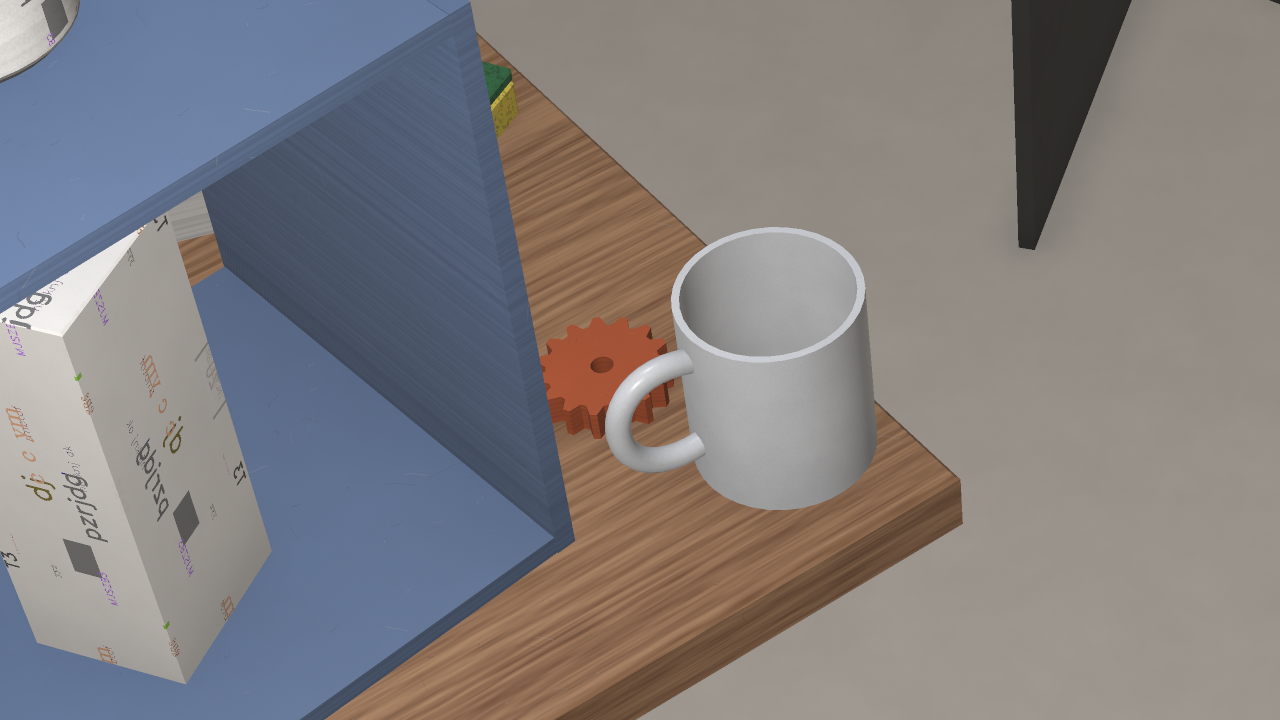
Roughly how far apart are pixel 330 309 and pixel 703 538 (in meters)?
0.182

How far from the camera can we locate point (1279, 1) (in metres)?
2.624

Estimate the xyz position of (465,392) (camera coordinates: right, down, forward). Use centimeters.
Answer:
(-6.6, 1.2, 110.6)

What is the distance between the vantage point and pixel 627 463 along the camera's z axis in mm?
1107

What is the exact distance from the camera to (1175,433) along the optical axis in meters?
2.274

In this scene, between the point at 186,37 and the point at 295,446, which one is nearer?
the point at 186,37

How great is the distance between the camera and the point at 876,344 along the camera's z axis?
93.69 inches

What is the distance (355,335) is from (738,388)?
0.175 meters

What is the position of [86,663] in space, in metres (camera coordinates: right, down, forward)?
(-0.208, 0.114, 1.097)

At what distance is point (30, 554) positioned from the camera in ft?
3.484

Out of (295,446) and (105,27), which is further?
(295,446)

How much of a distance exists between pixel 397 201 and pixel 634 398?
116 mm

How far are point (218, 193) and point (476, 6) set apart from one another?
5.176ft

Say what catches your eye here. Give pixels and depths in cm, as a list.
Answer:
- gear (598, 373): 116.8 cm

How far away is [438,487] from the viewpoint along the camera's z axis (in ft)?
3.743

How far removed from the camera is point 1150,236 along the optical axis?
7.982ft

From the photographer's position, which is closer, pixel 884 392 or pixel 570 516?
pixel 570 516

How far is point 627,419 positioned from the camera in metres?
1.090
